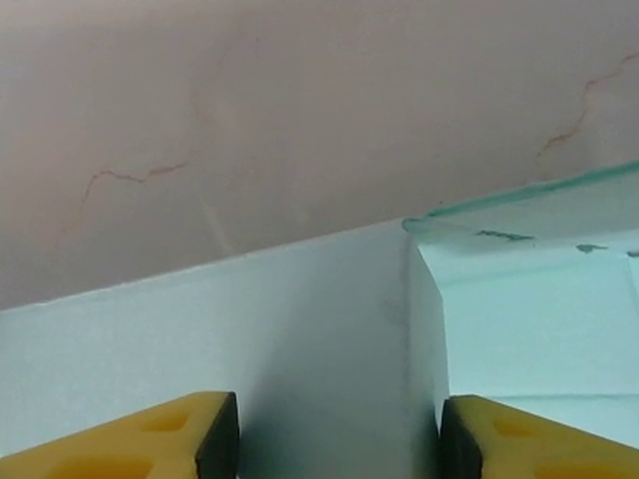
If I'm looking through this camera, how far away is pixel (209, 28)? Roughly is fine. 23 centimeters
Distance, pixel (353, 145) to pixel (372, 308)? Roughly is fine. 12 centimeters
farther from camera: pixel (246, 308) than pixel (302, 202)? No
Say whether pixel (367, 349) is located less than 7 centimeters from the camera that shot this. No
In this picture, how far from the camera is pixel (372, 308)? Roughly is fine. 9 centimeters
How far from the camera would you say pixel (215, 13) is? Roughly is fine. 22 centimeters
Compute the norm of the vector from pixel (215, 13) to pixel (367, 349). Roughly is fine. 17 centimeters
